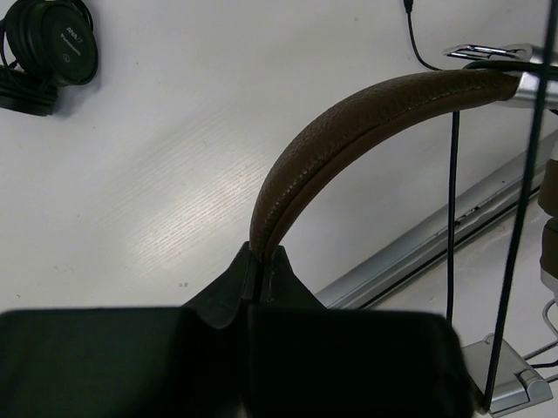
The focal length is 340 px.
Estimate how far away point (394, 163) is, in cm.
33.0
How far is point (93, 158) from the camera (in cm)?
33.7
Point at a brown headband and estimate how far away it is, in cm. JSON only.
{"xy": [394, 104], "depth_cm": 10.8}
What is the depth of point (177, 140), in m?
0.334
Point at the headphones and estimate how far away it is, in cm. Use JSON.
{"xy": [47, 32], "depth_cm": 27.2}
